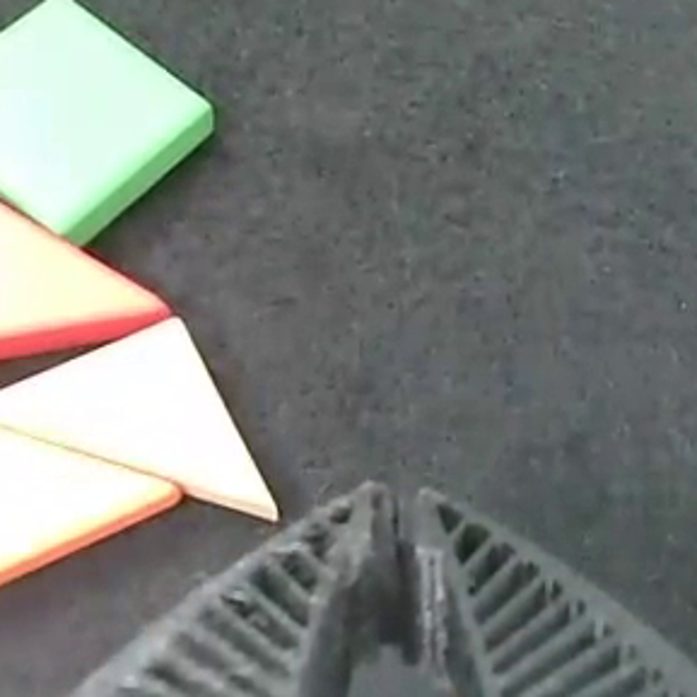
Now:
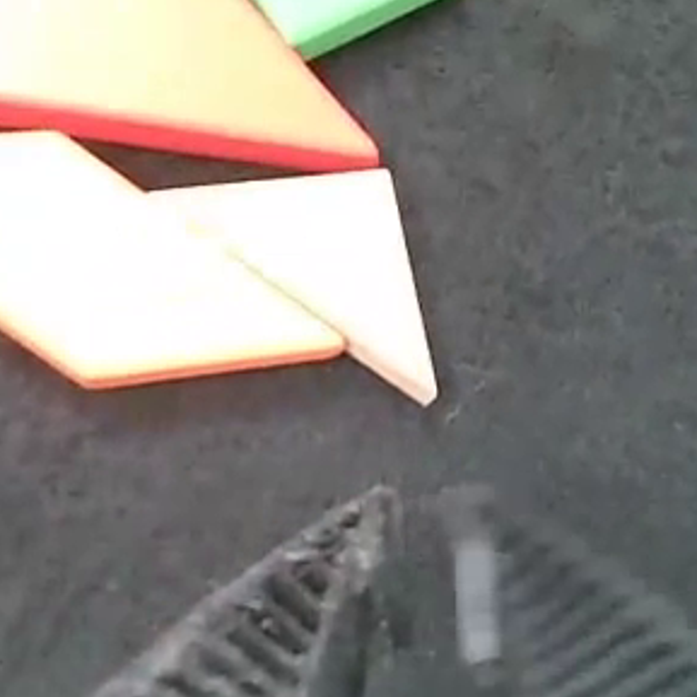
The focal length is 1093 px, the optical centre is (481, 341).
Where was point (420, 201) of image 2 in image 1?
[227, 335]
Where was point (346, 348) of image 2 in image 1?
[183, 492]
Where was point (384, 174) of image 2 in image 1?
[176, 322]
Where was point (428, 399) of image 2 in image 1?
[273, 515]
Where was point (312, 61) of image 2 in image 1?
[87, 242]
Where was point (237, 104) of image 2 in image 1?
[23, 304]
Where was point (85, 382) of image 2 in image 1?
out of view
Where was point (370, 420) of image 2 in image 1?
[229, 552]
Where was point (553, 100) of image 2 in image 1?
[330, 201]
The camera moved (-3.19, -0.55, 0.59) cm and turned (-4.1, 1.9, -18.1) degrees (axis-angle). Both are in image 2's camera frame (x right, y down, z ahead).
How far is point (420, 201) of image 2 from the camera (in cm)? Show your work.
In image 1: (227, 335)
Lens distortion: small
Corrected for the turn = (227, 335) rotated by (4.1, -1.9, 18.1) degrees = (215, 172)
Parallax in x = 215 - 420 = -205 px
Pixels from centre = 215 - 481 = -266 px
Depth = (focal length · move right - pixels from centre · move ahead) / parallax = (1093 · (-3.19) - (-266) · 0.59) / (-205) = (-3486.67 - (-156.94)) / (-205) = -3329.73 / (-205) = 16.2 cm
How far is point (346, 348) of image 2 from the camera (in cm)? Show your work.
In image 1: (183, 492)
Lens distortion: small
Corrected for the turn = (183, 492) rotated by (4.1, -1.9, 18.1) degrees = (125, 309)
Parallax in x = 125 - 346 = -221 px
Pixels from centre = 125 - 481 = -356 px
Depth = (focal length · move right - pixels from centre · move ahead) / parallax = (1093 · (-3.19) - (-356) · 0.59) / (-221) = (-3486.67 - (-210.04)) / (-221) = -3276.63 / (-221) = 14.8 cm
